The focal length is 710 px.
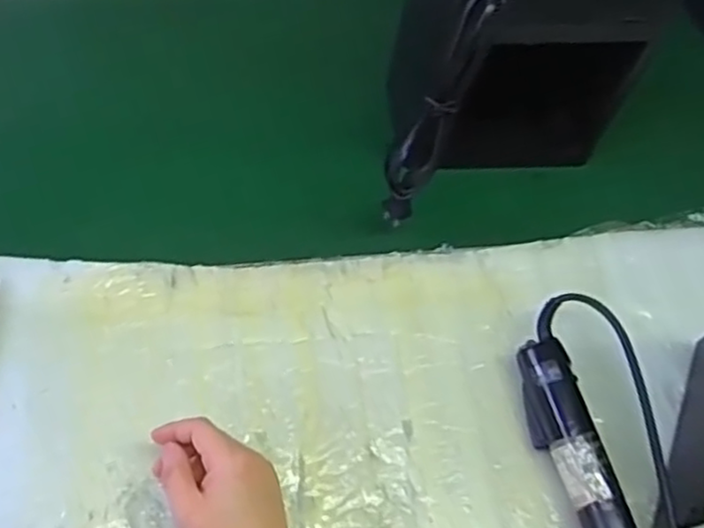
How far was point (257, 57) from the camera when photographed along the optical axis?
0.76 meters

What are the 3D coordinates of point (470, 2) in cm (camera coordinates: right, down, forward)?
(8.7, -20.3, 57.7)

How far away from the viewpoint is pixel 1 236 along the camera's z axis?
748mm

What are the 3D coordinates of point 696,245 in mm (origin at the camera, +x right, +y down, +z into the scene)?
(310, -16, 711)

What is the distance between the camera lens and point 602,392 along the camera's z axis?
615mm

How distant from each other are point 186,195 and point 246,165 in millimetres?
79

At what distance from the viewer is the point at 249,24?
0.75m

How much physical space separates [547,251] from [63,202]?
0.52 meters

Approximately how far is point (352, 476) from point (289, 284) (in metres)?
0.18

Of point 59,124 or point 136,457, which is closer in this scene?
point 136,457

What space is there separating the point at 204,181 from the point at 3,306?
283 mm

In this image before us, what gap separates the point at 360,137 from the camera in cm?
74.3

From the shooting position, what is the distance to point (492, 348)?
0.63 meters

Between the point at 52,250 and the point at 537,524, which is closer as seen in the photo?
the point at 537,524

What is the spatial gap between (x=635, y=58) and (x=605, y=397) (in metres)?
0.29

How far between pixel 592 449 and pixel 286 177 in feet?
1.33

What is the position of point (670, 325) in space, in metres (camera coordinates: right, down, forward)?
(0.271, 0.055, 0.667)

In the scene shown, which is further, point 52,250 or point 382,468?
point 52,250

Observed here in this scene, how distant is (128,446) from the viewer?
21.27 inches

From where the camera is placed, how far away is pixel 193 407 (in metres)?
0.56

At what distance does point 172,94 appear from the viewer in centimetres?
77.8
